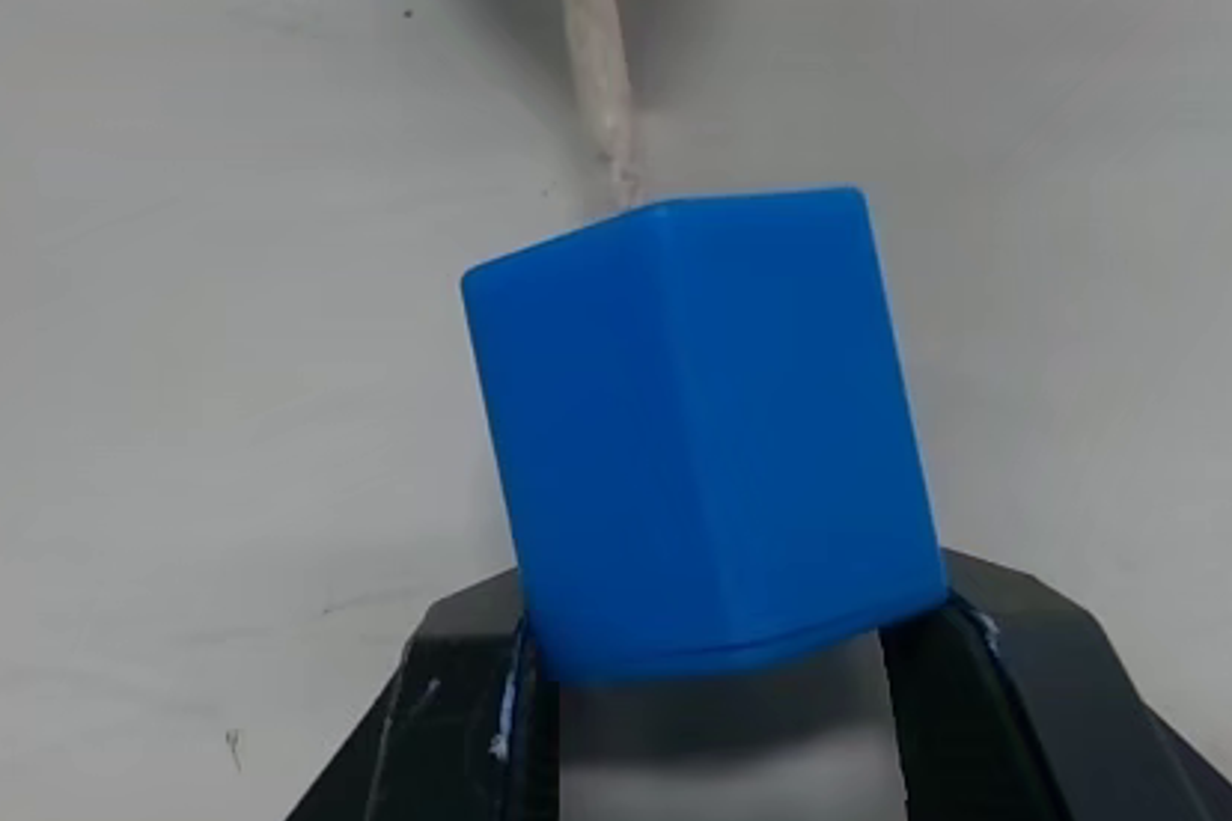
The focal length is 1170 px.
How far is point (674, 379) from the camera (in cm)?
7.6
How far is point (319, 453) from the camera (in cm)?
11.4
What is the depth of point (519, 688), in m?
0.07
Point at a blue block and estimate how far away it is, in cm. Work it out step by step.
Position in the image: (688, 358)
Edge pixels: (654, 205), (752, 668)
Size in pixels = √((752 - 654)² + (668 - 205)²) = 473 px
Physical size ≈ 3.1 cm
Depth = focal length × physical size / size in pixels = 1170 × 3.1 / 473 = 7.7 cm
